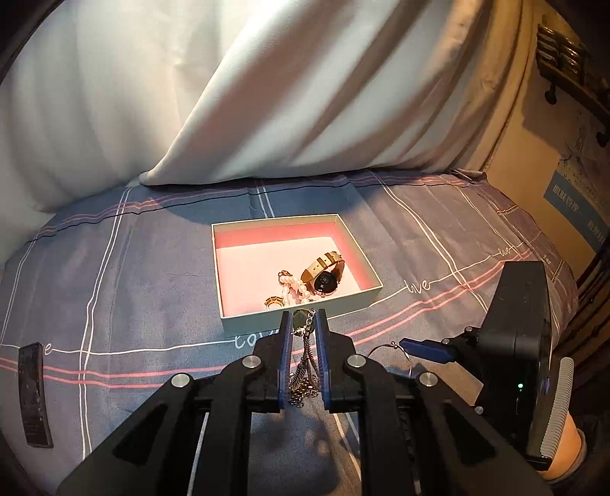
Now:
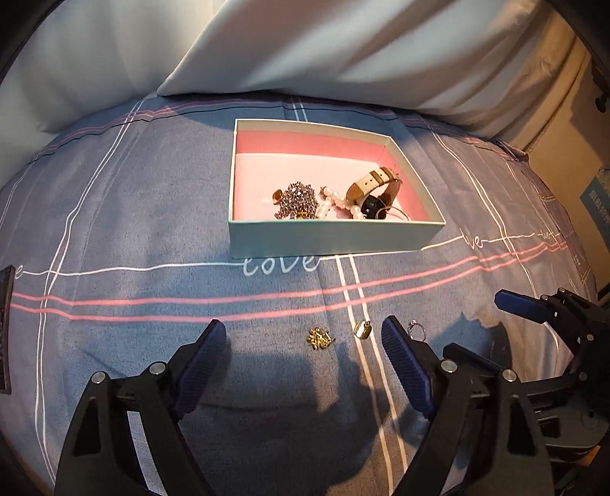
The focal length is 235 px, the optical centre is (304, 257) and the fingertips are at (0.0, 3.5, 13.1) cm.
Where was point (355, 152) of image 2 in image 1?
[310, 232]
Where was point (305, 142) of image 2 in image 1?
[269, 233]
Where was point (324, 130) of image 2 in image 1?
[283, 221]
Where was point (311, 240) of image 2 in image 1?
[278, 319]
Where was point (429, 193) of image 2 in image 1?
[368, 262]
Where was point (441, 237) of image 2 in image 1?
[386, 292]
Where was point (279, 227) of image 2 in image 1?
[254, 317]
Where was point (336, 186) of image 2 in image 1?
[294, 269]
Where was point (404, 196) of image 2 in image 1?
[352, 265]
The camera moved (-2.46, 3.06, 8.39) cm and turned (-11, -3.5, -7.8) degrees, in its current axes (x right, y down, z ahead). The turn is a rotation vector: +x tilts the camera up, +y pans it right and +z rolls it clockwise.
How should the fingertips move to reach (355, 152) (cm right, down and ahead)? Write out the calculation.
In image 1: (310, 232)
Lens distortion: too large to triangulate
Depth by eye ~ 28.9 cm
Right of the camera ~ 6.9 cm
Down from the camera ~ -14.1 cm
From the fingertips = (right, down, depth) - fingertips = (6.9, -14.1, 28.9) - (0.0, 3.5, 13.1) = (6.9, -17.6, 15.8) cm
Between the fingers? no
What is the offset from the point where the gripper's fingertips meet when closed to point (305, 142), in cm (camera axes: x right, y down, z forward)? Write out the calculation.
In image 1: (269, 233)
Lens distortion: too large to triangulate
Depth by eye ~ 26.5 cm
Right of the camera ~ 0.2 cm
Down from the camera ~ -14.1 cm
From the fingertips = (right, down, depth) - fingertips = (0.2, -14.1, 26.5) - (0.0, 3.5, 13.1) = (0.2, -17.6, 13.4) cm
Between the fingers? no
